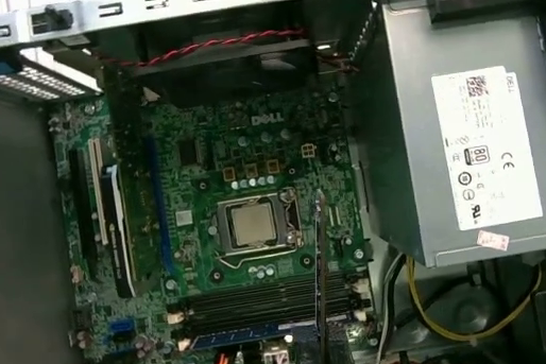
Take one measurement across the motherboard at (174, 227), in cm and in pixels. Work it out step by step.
Real size ≈ 24.1 cm
Edge pixels: (68, 238), (358, 209)
Size in the image = √((358 − 68)² + (238 − 209)²) = 291 px
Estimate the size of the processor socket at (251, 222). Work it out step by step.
Real size ≈ 6.6 cm
Edge pixels: (218, 227), (299, 217)
Size in the image = √((299 − 218)² + (227 − 217)²) = 82 px
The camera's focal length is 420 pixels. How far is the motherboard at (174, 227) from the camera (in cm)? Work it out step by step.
Distance from the camera = focal length × real size ÷ size in the image = 420 × 24.1 ÷ 291 = 34.8 cm
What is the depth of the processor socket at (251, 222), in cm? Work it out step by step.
Distance from the camera = focal length × real size ÷ size in the image = 420 × 6.6 ÷ 82 = 33.8 cm
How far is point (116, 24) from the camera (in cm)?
19.6
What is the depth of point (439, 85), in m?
0.210
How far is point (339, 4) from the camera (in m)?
0.216
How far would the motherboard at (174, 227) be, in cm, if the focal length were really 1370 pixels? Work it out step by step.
Distance from the camera = focal length × real size ÷ size in the image = 1370 × 24.1 ÷ 291 = 113.5 cm
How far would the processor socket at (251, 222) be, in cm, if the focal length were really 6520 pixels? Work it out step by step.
Distance from the camera = focal length × real size ÷ size in the image = 6520 × 6.6 ÷ 82 = 524.8 cm
